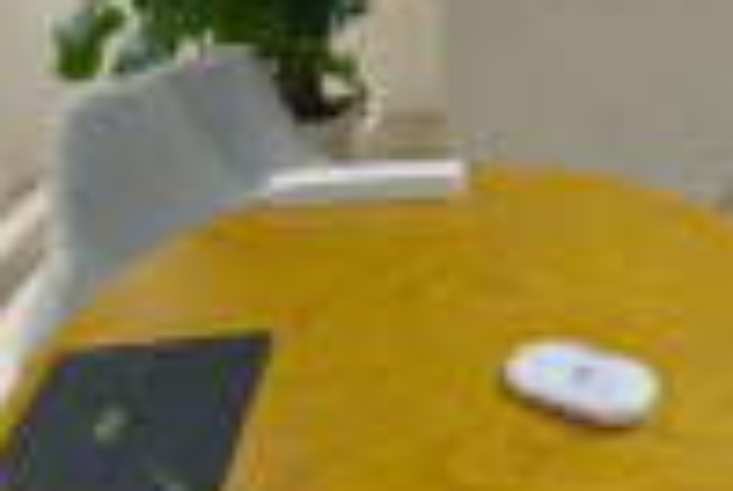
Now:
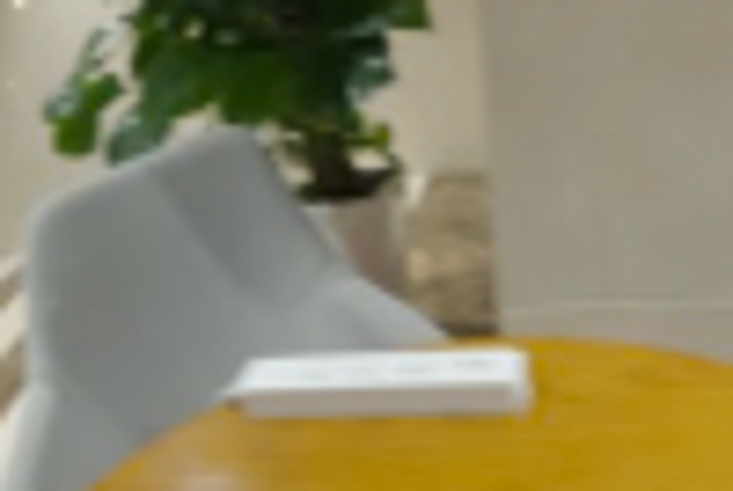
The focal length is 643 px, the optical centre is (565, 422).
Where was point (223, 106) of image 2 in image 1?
[218, 32]
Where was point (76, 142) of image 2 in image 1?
[78, 69]
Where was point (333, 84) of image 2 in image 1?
[317, 14]
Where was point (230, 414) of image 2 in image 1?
[252, 212]
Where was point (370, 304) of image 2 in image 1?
hidden
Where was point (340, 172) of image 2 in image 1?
[312, 96]
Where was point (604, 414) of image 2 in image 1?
[516, 201]
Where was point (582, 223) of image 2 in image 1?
[514, 116]
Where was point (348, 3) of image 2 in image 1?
out of view
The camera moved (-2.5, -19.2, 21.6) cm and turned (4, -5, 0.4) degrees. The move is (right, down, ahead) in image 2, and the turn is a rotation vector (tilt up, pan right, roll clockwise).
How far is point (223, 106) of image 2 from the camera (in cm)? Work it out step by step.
Match in image 1: (218, 32)
Lens distortion: too large to triangulate
Depth ≈ 104.8 cm
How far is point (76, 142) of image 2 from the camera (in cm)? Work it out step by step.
Match in image 1: (78, 69)
Lens distortion: too large to triangulate
Depth ≈ 115.8 cm
